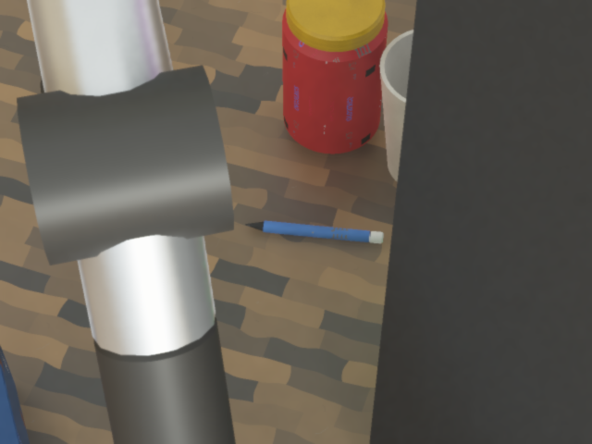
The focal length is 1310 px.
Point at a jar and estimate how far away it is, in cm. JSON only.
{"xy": [333, 72], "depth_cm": 89.7}
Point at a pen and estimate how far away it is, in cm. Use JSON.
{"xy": [318, 231], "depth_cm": 93.0}
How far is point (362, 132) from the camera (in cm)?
96.2
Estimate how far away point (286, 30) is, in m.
0.902
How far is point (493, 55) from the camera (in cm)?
44.0
